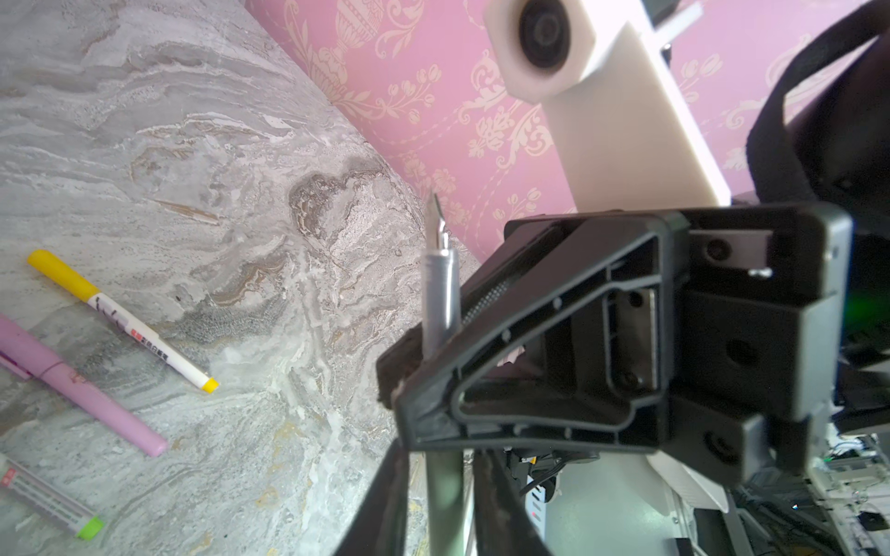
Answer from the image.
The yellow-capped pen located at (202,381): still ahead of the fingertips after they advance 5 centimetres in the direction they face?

yes

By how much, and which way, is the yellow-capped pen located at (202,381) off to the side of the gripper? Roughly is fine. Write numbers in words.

left eighteen centimetres

